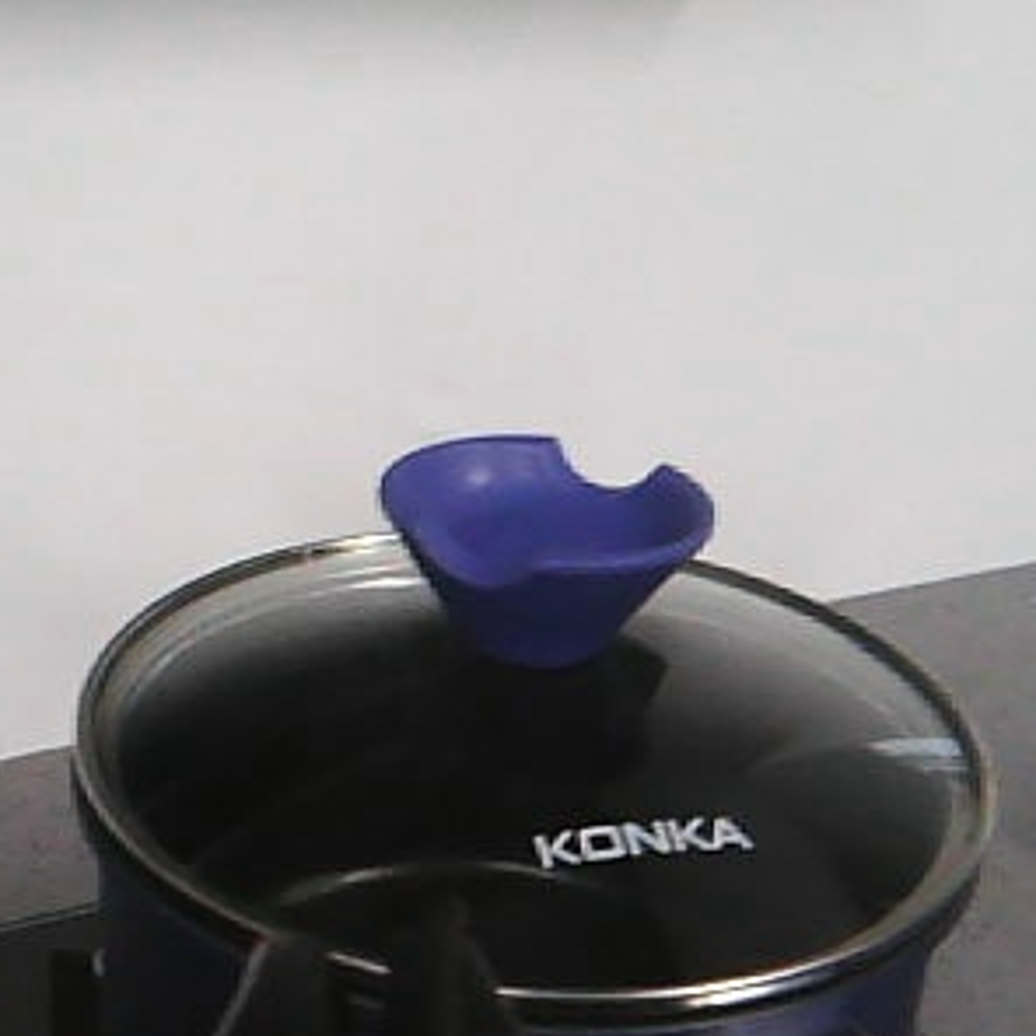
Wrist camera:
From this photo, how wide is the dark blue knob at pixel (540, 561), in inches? 2.0 in
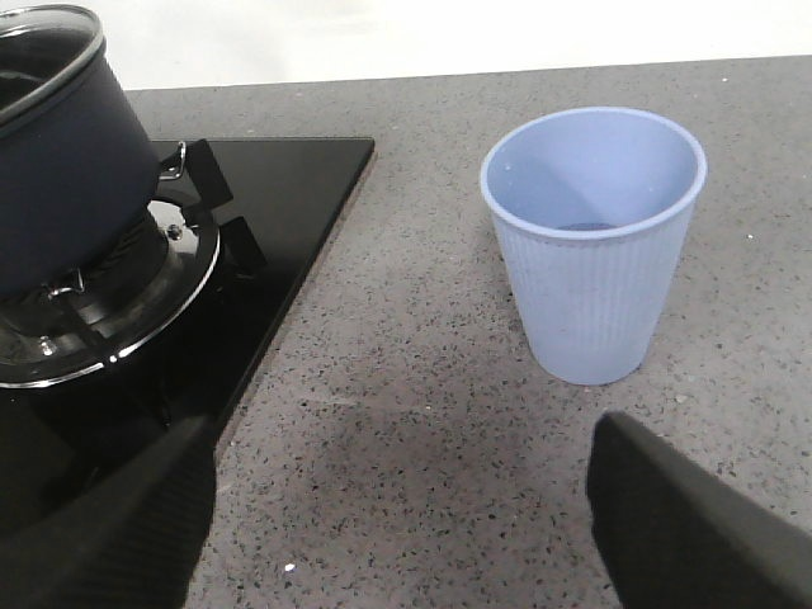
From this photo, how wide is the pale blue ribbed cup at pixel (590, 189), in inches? 2.9 in
